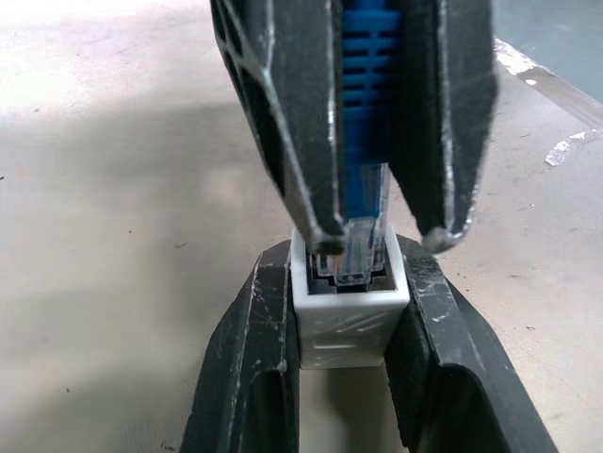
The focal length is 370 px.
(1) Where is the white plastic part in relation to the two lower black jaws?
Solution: Between them
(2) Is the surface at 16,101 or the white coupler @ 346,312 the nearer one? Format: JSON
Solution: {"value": "white coupler @ 346,312"}
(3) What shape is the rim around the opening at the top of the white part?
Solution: The rim is roughly square, with four straight sides.
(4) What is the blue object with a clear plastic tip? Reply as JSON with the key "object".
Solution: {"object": "network cable connector"}
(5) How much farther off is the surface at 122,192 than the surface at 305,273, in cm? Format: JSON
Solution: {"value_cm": 4.8}
